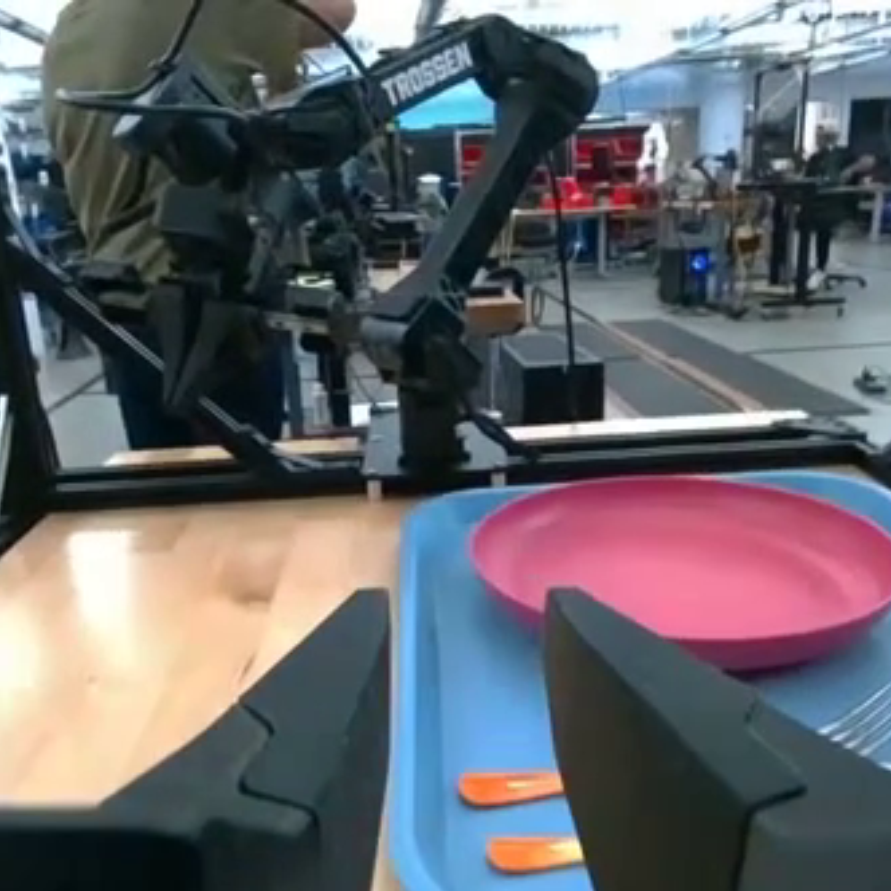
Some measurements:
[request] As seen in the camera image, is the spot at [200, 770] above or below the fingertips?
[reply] below
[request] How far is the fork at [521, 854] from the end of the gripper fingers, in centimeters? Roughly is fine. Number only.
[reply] 25
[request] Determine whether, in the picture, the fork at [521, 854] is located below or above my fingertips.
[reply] below
